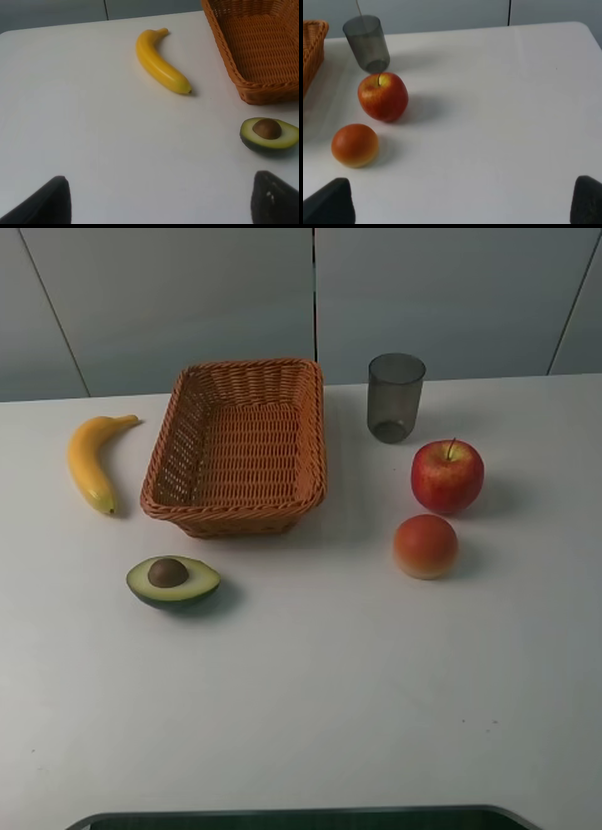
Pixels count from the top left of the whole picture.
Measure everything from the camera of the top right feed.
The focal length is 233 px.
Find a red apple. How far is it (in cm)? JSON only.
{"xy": [383, 96], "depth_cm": 38.9}
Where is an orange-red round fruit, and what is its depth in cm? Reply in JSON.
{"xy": [355, 145], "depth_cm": 35.3}
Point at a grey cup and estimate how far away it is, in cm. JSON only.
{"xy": [366, 42], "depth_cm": 45.8}
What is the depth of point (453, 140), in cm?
40.2
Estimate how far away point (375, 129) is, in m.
0.424
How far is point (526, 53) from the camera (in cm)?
54.9
